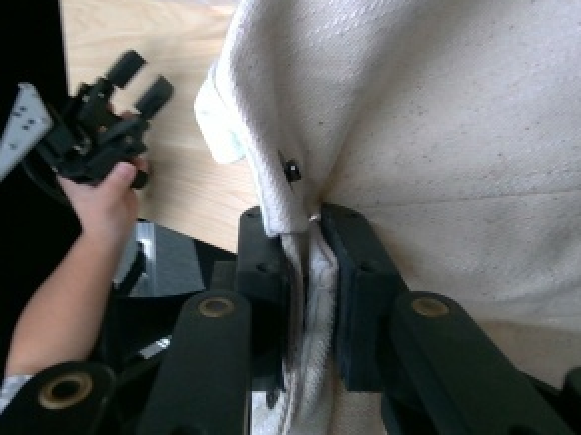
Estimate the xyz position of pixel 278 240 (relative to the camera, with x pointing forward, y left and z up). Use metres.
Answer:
(0.093, 0.003, -0.005)

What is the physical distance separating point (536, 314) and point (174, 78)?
0.409 metres

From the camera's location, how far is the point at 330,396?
3.74 inches

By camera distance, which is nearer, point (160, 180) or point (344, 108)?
point (344, 108)

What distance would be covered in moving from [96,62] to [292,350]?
557mm

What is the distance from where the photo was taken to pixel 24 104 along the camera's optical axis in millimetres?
359

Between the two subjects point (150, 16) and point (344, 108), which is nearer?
point (344, 108)

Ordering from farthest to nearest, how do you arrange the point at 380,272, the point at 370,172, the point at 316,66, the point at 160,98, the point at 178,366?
the point at 160,98, the point at 370,172, the point at 316,66, the point at 380,272, the point at 178,366

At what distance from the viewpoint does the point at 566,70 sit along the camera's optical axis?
13.9 centimetres

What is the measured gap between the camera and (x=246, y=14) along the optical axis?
93mm

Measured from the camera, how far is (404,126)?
155 millimetres

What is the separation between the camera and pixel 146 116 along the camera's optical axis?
408 millimetres

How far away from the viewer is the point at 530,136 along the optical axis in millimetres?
148

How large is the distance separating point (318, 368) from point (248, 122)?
53 mm

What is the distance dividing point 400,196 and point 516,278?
0.167 ft

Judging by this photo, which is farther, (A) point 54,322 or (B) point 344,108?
(A) point 54,322

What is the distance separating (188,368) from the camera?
0.060 m

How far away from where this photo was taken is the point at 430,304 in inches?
3.01

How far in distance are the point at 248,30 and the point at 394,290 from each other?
0.203ft

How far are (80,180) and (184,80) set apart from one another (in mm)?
150

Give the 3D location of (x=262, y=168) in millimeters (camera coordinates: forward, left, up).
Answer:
(92, 6, 10)

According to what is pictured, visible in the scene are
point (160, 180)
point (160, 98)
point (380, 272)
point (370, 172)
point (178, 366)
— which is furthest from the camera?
point (160, 180)

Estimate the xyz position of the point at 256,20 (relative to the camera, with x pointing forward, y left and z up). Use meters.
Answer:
(0.094, 0.008, 0.043)
